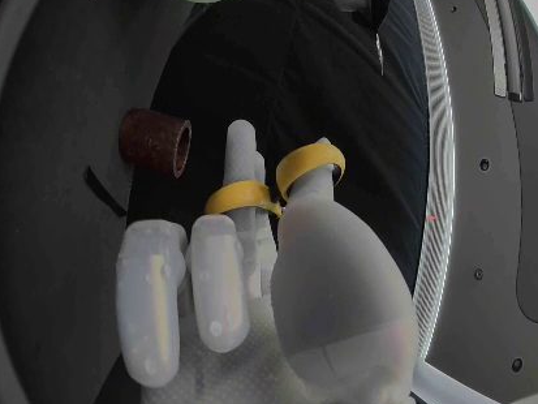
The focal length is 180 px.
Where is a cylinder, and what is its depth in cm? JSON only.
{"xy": [155, 141], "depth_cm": 21.9}
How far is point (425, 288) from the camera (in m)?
1.12
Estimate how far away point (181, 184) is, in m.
0.55
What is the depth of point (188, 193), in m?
0.56
